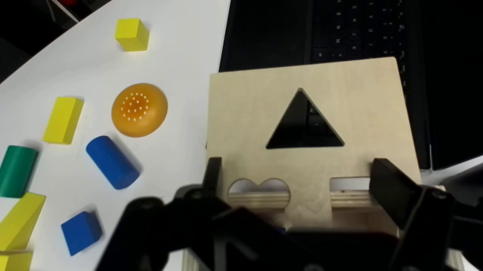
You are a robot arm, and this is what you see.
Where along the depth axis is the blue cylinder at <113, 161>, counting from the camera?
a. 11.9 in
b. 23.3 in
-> a.
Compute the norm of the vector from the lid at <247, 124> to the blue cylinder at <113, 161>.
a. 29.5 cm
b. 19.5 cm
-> b.
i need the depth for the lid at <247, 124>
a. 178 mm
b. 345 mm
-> a.
